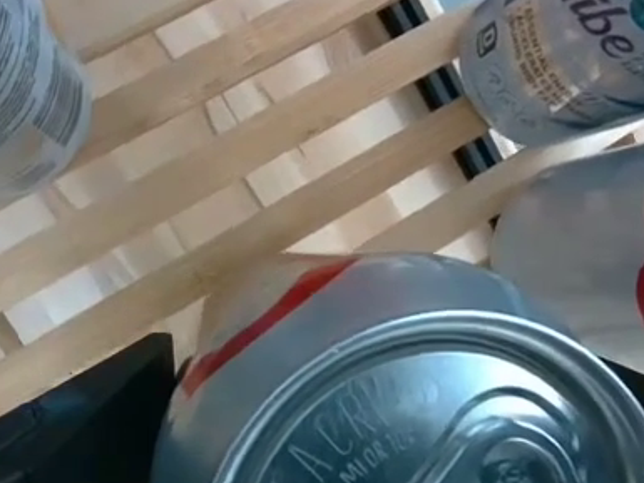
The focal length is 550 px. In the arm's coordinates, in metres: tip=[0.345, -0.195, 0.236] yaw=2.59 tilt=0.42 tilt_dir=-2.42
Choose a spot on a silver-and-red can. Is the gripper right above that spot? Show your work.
Silver-and-red can: pixel (422, 450)
Going straight down, the gripper lands at: (362, 361)
Offset right in the picture ~ -0.003 m
Offset up in the picture ~ -0.004 m
Picture right, in the arm's axes = (cos(yaw), sin(yaw)) = (cos(2.59), sin(2.59)) = (-0.852, 0.524)
Picture up, in the arm's axes = (-sin(yaw), cos(yaw)) = (-0.524, -0.852)
Move = offset right * picture right + offset up * picture up = -0.003 * (-0.852, 0.524) + (-0.004) * (-0.524, -0.852) = (0.005, 0.002) m
Target = tip + move = (0.345, -0.195) + (0.005, 0.002) = (0.350, -0.193) m
Length of the move = sqrt(0.005**2 + 0.002**2) = 0.005 m
Lined up (within 0.02 m)? 0.005 < 0.02, so yes
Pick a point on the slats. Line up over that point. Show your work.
Slats: pixel (196, 191)
Going straight down, the gripper lands at: (362, 361)
Offset right in the picture ~ -0.039 m
Offset up in the picture ~ 0.046 m
Picture right, in the arm's axes = (cos(yaw), sin(yaw)) = (cos(2.59), sin(2.59)) = (-0.852, 0.524)
Picture up, in the arm's axes = (-sin(yaw), cos(yaw)) = (-0.524, -0.852)
Move = offset right * picture right + offset up * picture up = -0.039 * (-0.852, 0.524) + 0.046 * (-0.524, -0.852) = (0.009, -0.060) m
Target = tip + move = (0.345, -0.195) + (0.009, -0.060) = (0.354, -0.255) m
Length of the move = sqrt(0.009**2 + (-0.060)**2) = 0.061 m
Lined up before moving (within 0.02 m)? 0.061 >= 0.02, so no
